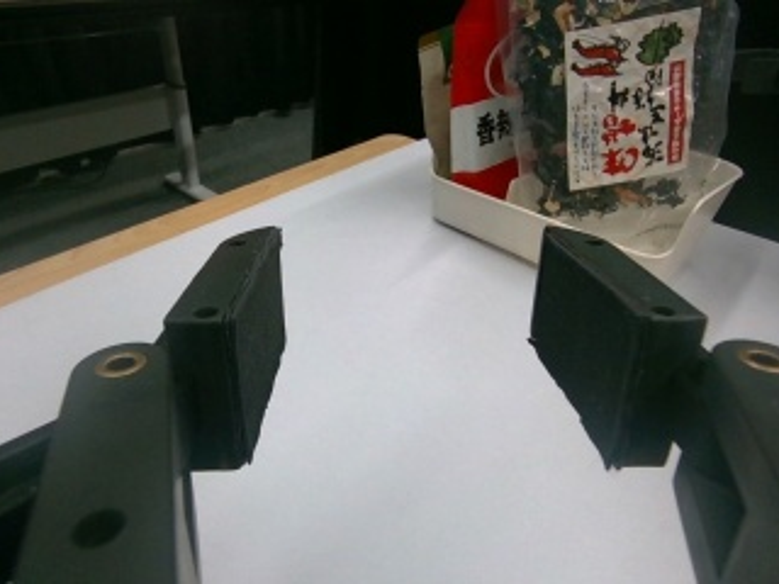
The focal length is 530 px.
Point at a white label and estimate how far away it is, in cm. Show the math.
Pixel: (626, 57)
Edge pixels: (569, 100), (693, 97)
Size in pixels = √((693 - 569)² + (100 - 97)²) = 124 px
Physical size ≈ 8.9 cm
Depth = focal length · physical size / size in pixels = 530 · 8.9 / 124 = 38.0 cm
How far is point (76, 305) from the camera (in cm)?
38.7
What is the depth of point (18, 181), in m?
1.902
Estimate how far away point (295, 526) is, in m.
0.256
